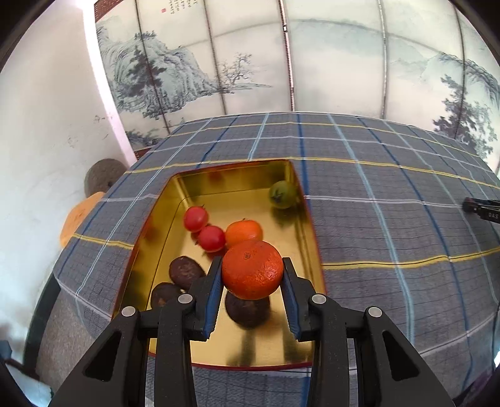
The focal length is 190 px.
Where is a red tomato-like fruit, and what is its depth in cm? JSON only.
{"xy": [195, 216], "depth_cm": 22.8}
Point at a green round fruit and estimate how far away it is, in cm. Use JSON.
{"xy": [283, 191], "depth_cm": 23.3}
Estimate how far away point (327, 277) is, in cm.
17.6
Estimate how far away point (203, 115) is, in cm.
118.3
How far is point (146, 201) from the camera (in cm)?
31.1
